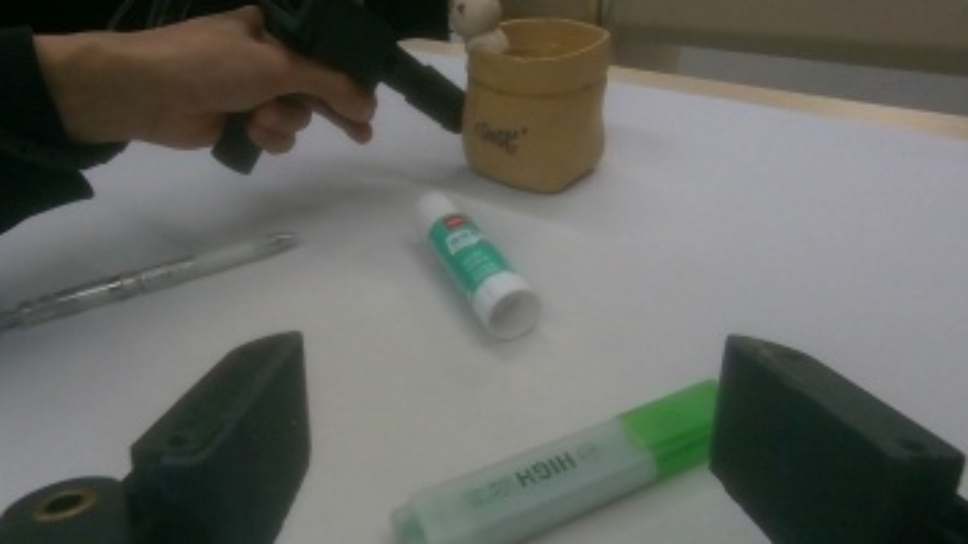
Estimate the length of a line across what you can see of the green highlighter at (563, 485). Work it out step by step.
Real size ≈ 2.3 cm
Edge pixels: (547, 443), (575, 515)
Size in pixels = sqrt((575 - 547)^2 + (515 - 443)^2) = 77 px
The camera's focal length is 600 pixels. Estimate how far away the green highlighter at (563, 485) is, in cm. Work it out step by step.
Depth = focal length * real size / size in pixels = 600 * 2.3 / 77 = 17.9 cm
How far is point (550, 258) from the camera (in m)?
0.299
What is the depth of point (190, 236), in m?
0.349
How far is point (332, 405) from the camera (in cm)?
23.4
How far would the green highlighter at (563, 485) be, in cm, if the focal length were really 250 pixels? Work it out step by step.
Depth = focal length * real size / size in pixels = 250 * 2.3 / 77 = 7.5 cm
